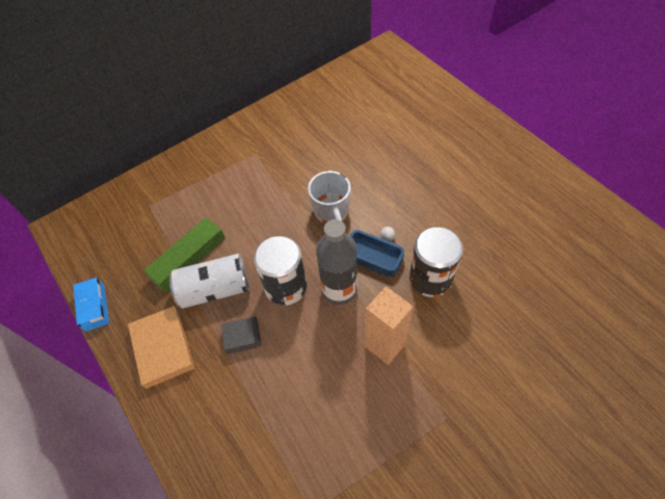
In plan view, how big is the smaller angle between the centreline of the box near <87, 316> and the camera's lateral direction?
70 degrees.
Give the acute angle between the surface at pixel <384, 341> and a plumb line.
0 degrees.
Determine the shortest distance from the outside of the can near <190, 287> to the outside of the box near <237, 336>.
2 inches.
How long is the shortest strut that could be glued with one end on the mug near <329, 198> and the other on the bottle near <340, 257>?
2 inches.
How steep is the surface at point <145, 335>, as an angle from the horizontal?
0 degrees.
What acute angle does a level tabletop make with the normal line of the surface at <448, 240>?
90 degrees.
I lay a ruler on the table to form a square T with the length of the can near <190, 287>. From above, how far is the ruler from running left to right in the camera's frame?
79 degrees.
